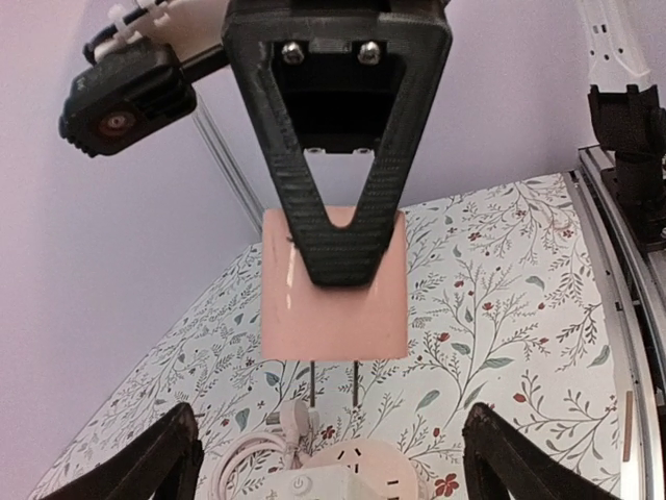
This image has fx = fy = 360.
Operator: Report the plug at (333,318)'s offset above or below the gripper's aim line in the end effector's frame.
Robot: up: 32 millimetres
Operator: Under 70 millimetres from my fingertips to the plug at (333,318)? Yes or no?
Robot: yes
